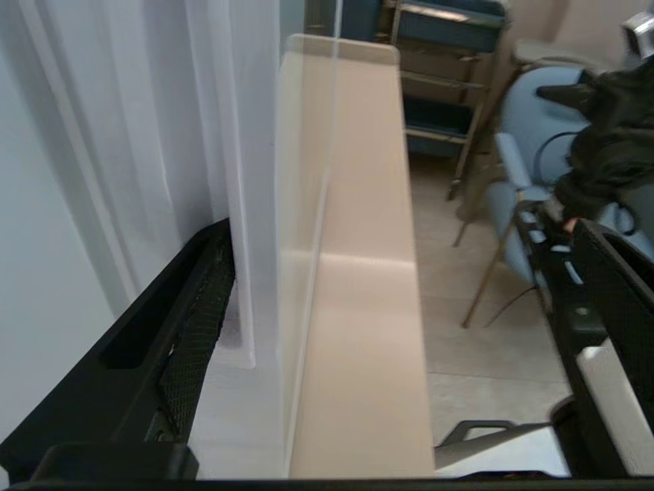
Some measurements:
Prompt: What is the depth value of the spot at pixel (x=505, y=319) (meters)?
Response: about 1.699 m

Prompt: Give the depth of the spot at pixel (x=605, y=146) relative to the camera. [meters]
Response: about 0.553 m

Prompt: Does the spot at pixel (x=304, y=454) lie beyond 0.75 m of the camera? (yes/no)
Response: no

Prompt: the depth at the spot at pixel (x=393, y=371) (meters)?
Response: about 0.356 m

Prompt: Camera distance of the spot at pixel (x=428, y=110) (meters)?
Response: about 2.203 m

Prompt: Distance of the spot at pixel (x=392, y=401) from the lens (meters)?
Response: about 0.335 m

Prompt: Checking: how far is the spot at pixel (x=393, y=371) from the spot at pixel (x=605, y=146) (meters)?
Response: about 0.440 m

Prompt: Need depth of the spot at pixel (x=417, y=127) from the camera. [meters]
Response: about 2.119 m

